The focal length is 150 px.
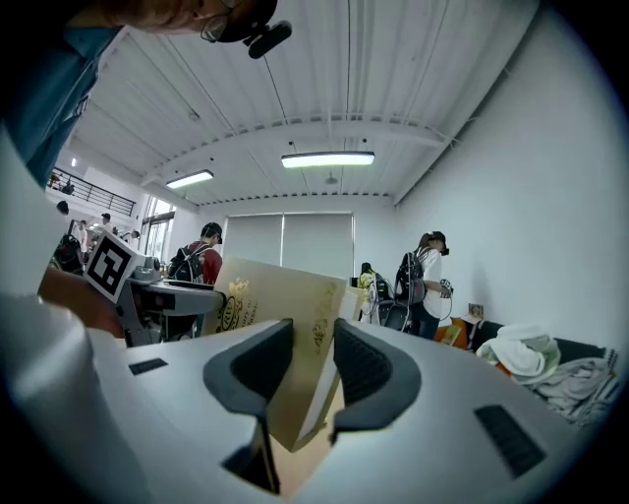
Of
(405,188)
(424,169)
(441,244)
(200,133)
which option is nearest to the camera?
(441,244)

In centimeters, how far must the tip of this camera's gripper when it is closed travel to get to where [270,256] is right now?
353.9

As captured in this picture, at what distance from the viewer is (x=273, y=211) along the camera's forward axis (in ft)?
11.219

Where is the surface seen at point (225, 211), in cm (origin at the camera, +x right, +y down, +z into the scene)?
(-241.1, -111.3, 357.1)

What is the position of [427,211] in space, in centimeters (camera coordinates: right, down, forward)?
(176.9, -66.2, 201.0)

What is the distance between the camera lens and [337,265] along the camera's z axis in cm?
327.1

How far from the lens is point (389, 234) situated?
10.020ft

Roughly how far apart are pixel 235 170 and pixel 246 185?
0.535 metres

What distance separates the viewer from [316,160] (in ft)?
5.292

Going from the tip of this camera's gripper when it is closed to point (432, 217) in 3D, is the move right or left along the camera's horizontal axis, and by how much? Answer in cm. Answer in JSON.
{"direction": "right", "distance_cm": 175.6}

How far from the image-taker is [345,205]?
3220 millimetres

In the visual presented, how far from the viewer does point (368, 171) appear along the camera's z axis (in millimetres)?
2277

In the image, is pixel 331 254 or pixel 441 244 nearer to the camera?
pixel 441 244

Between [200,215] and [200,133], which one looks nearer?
[200,133]

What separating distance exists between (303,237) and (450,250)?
2778 mm

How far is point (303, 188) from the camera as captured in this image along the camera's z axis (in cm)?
294.9

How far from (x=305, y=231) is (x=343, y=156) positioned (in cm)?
208.5

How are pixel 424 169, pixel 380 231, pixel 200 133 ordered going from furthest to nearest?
pixel 380 231, pixel 424 169, pixel 200 133

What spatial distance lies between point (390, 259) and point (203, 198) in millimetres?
4737

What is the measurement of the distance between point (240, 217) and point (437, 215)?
4208mm

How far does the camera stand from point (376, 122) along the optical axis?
129.1 centimetres

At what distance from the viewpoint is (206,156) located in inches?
64.37

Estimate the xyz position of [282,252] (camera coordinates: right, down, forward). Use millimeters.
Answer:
(-780, -6, 3461)

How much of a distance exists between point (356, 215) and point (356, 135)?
1.929 meters

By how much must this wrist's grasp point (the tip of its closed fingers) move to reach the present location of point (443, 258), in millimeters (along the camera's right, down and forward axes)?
(1720, 22, 1534)

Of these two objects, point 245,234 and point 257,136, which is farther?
point 245,234

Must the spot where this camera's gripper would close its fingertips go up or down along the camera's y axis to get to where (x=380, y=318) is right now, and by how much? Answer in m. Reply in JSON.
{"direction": "down", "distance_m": 0.811}
